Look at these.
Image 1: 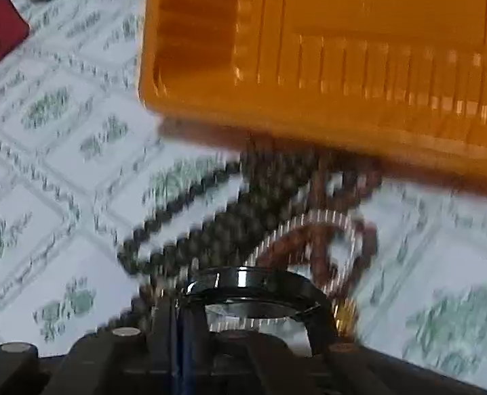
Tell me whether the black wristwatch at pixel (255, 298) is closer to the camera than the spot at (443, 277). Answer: yes
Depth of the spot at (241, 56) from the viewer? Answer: about 33.4 centimetres
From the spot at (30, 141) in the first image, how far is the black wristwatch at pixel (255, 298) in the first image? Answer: about 28.8 centimetres
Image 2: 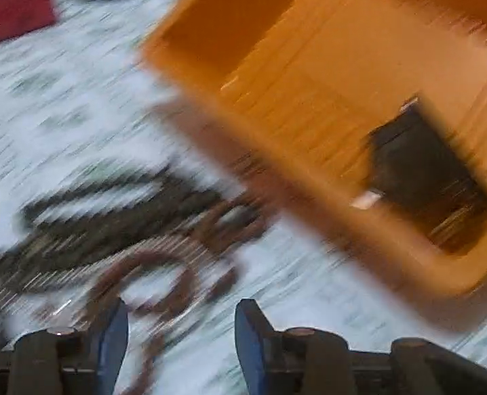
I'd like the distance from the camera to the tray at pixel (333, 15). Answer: about 35.1 centimetres
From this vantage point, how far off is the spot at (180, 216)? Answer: about 26.4 centimetres
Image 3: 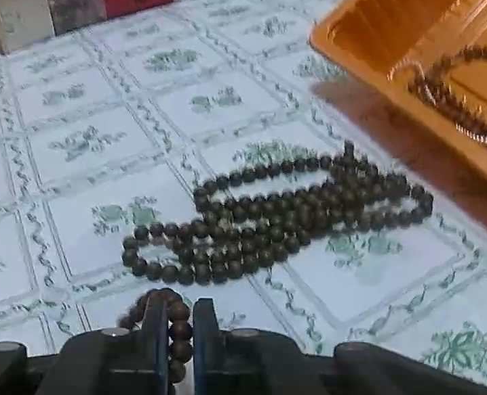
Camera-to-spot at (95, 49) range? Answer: about 46.4 centimetres
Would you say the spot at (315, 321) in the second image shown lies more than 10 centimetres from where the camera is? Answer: yes
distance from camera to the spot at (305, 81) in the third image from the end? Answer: about 31.4 centimetres
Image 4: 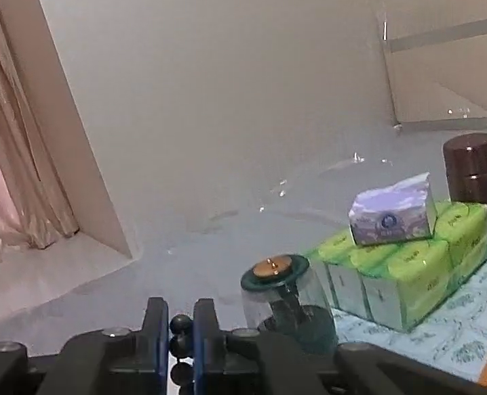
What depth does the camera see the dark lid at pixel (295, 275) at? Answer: about 67.6 centimetres
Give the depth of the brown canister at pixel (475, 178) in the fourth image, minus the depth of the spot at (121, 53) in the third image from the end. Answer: 41.8 centimetres
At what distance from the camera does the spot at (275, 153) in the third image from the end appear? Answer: about 25.6 centimetres
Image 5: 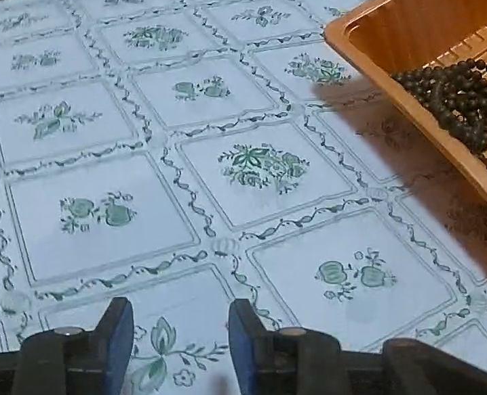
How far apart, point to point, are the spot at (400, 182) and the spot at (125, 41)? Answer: about 23.7 centimetres
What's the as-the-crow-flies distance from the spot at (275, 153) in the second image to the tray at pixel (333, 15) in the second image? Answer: about 15.4 centimetres
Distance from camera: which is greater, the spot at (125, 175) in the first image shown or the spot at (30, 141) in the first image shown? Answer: the spot at (30, 141) in the first image shown
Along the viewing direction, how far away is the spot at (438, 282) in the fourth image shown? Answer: about 72.5 centimetres
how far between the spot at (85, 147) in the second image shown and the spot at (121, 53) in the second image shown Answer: about 15.1 centimetres
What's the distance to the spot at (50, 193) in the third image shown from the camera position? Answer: about 29.4 centimetres
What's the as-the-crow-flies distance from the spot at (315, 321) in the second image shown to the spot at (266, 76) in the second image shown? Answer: about 20.0 centimetres
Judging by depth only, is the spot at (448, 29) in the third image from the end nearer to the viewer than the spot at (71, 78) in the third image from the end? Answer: yes
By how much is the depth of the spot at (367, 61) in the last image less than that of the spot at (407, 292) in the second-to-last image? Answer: 39.2 centimetres
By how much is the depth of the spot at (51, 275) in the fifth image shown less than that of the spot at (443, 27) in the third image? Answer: 15.3 centimetres
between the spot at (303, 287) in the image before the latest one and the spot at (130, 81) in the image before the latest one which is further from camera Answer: the spot at (130, 81) in the image before the latest one
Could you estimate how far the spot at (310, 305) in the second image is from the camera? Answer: about 22.2 centimetres
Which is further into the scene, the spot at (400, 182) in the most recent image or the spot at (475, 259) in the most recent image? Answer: the spot at (400, 182) in the most recent image
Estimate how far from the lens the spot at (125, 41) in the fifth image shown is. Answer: about 38.1 centimetres
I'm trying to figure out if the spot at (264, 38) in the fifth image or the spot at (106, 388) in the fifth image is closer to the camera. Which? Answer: the spot at (106, 388) in the fifth image
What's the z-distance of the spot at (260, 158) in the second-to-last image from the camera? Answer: about 164.3 centimetres
